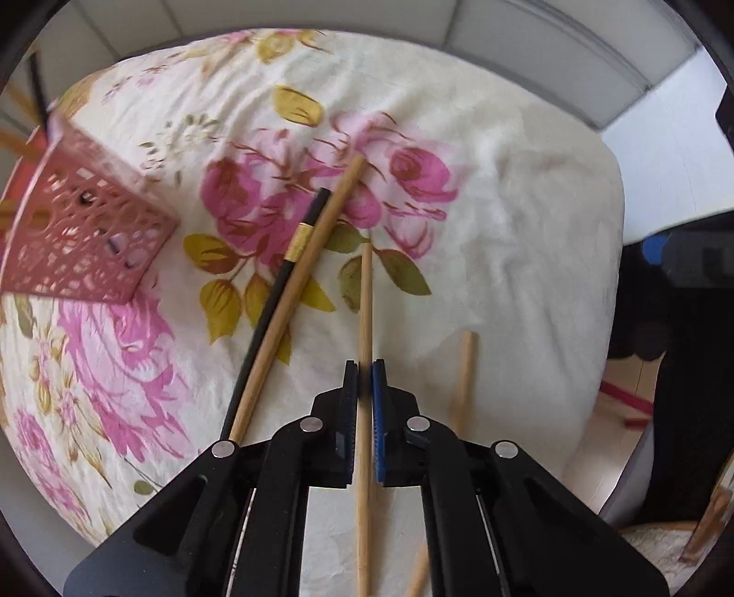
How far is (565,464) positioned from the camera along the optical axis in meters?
0.13

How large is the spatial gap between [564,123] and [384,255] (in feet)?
0.60

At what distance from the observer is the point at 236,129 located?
14.0 centimetres

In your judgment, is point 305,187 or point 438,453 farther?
point 305,187

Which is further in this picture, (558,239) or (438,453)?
(558,239)

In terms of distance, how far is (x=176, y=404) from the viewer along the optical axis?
0.13 metres

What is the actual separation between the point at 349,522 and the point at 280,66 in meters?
0.30

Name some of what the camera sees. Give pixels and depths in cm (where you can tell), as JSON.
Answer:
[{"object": "floral cloth", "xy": [505, 221], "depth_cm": 13.9}, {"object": "pink perforated holder", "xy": [87, 230]}, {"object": "gold band", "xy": [299, 243]}, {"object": "wooden chopstick", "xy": [366, 294], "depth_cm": 13.2}]

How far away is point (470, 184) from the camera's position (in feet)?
0.46

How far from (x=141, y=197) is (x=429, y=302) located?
15.7cm

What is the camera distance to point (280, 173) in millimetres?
138

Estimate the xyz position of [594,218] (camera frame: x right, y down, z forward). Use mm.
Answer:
(154, -55, 139)

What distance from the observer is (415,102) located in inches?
5.60

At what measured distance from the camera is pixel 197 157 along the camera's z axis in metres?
0.14

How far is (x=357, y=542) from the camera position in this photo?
0.12 meters

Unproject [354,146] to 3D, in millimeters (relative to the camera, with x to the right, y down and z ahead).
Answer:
(-7, -85, 140)

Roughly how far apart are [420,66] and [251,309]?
0.19m
